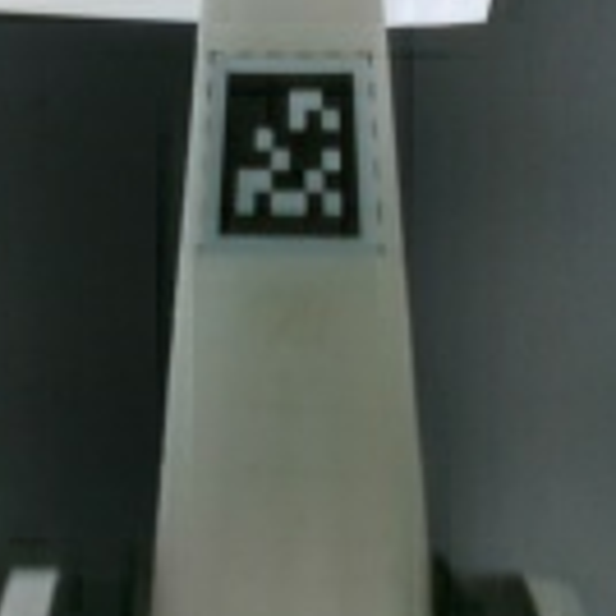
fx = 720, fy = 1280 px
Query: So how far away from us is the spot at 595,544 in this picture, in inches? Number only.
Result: 16.0
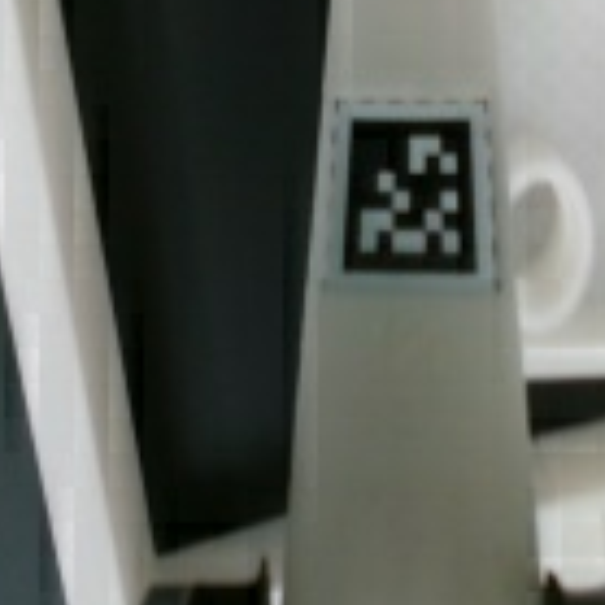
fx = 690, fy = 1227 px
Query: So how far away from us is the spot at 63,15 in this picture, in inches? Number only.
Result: 9.7
